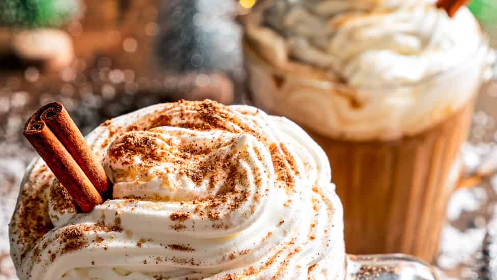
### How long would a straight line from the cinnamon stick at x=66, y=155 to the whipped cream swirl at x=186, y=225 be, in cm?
3.6 centimetres

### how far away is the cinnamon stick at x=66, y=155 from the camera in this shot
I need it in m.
0.390 metres

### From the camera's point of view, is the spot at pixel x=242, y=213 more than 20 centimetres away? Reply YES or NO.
YES

